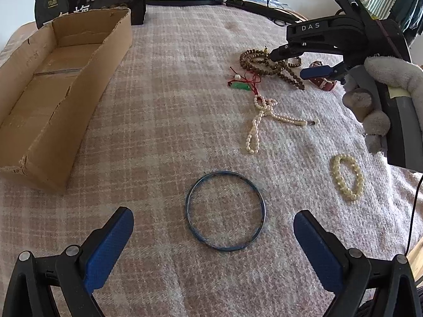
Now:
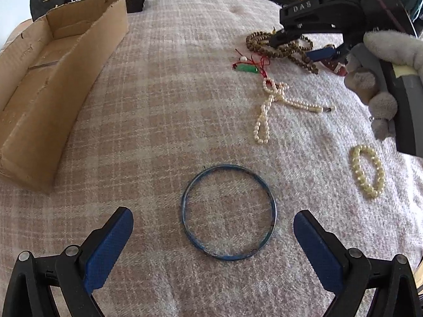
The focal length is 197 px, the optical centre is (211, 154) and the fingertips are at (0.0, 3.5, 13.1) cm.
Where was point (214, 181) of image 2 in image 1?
[212, 184]
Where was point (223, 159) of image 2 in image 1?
[220, 166]
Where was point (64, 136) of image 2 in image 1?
[77, 143]
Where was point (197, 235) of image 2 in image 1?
[199, 230]
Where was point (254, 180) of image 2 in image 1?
[246, 184]
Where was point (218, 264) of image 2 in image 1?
[217, 254]
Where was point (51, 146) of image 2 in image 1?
[67, 152]
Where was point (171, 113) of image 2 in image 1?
[174, 126]
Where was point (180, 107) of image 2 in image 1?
[182, 121]
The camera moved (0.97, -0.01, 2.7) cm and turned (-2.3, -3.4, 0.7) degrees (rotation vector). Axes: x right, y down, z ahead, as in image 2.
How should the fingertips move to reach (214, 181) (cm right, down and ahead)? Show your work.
In image 1: (212, 184)
Lens distortion: too large to triangulate
Depth ≈ 14.4 cm
Right of the camera = (x - centre x) * depth / focal length = (214 - 211) * 14.4 / 197 = 0.2 cm
Down from the camera = (y - centre y) * depth / focal length = (181 - 154) * 14.4 / 197 = 2.0 cm
From the fingertips = (right, down, depth) - fingertips = (0.2, 2.0, 14.4) - (0.0, 3.5, 13.1) = (0.2, -1.5, 1.3) cm
Would the fingertips close on that exact spot? no
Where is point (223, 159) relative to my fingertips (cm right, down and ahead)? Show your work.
In image 1: (220, 166)
Lens distortion: small
Corrected for the turn = (220, 166) rotated by (2.3, 3.4, -0.7) degrees = (232, 158)
Shift in x = 232 - 223 = 9 px, too small to triangulate
Depth ≈ 15.2 cm
Right of the camera = (x - centre x) * depth / focal length = (223 - 211) * 15.2 / 197 = 0.9 cm
Down from the camera = (y - centre y) * depth / focal length = (159 - 154) * 15.2 / 197 = 0.4 cm
From the fingertips = (right, down, depth) - fingertips = (0.9, 0.4, 15.2) - (0.0, 3.5, 13.1) = (0.9, -3.1, 2.1) cm
Would the fingertips close on that exact spot? no
